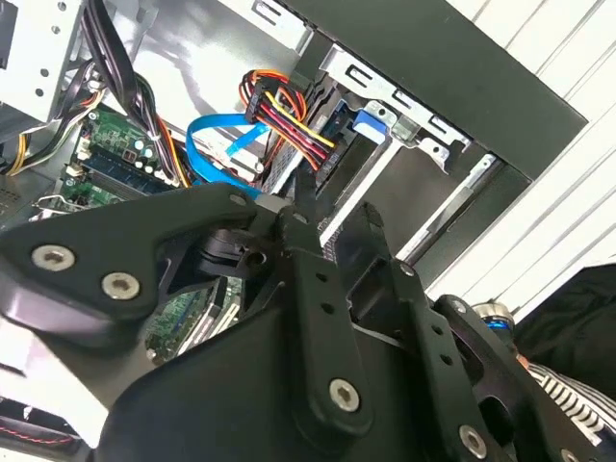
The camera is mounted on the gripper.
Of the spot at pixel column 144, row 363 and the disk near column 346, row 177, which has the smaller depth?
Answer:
The spot at pixel column 144, row 363, it seems.
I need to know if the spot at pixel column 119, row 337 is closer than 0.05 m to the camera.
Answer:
Nope
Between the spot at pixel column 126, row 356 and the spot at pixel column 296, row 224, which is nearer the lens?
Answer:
The spot at pixel column 126, row 356 is nearer.
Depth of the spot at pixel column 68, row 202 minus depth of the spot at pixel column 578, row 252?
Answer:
Approximately -0.083 m.
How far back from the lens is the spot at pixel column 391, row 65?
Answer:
Looks like 0.162 m.
